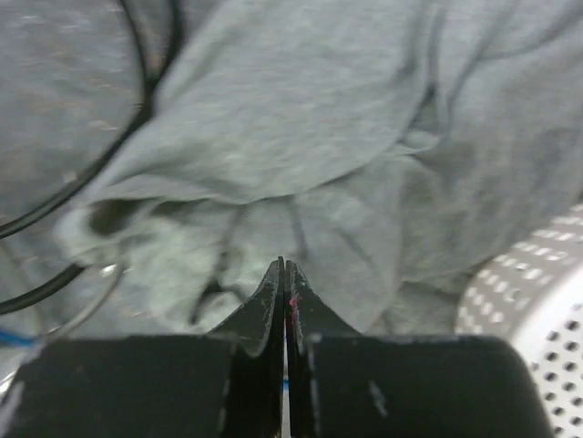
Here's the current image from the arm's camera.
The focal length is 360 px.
[request] Measure the straight-line distance from point column 475, row 147 to point column 322, row 132.
A: 8.1 cm B: 4.5 cm
[reply] A
[request] If I'm looking through this camera, how far away is point column 448, row 187?
A: 17.4 cm B: 11.6 cm C: 26.2 cm
[reply] A
[request] For the log: distance between point column 317, row 84 and point column 477, row 57?
A: 8.1 cm B: 5.4 cm
[reply] A
[request] Say the depth of point column 322, row 132.
A: 6.0 cm B: 9.5 cm C: 14.9 cm
[reply] C
